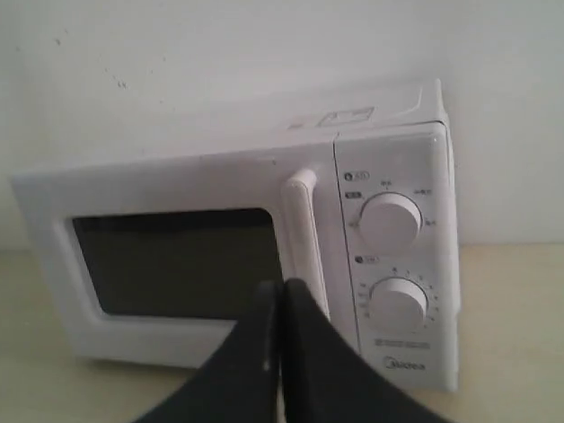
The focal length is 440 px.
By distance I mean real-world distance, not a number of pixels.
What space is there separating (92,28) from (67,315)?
48.7cm

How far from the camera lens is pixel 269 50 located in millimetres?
660

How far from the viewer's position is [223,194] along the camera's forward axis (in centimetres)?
39.2

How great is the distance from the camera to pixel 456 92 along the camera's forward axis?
23.76 inches

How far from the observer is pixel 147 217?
0.44 m

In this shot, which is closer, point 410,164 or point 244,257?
point 410,164

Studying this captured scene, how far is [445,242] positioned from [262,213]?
0.498 ft

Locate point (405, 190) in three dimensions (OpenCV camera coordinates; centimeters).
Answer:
(9.4, -1.6, 33.7)

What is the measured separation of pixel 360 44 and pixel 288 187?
1.231 feet

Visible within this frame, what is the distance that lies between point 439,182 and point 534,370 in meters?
0.26

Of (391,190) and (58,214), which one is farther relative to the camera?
(58,214)

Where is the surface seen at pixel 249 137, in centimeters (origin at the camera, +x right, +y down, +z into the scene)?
(-3.0, -6.9, 40.8)

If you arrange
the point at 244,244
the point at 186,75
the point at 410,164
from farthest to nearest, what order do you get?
the point at 186,75 → the point at 244,244 → the point at 410,164

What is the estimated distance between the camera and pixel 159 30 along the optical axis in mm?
703

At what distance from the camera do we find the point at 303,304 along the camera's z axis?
0.331ft

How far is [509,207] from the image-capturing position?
651 millimetres

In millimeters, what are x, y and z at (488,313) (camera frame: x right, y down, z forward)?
(251, 124, 550)

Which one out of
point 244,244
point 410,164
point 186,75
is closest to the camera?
point 410,164

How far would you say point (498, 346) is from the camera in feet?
1.62

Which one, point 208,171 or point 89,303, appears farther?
point 89,303

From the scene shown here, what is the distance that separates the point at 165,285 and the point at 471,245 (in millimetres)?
486

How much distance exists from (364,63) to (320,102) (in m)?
0.13

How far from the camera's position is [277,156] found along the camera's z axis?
36.0cm
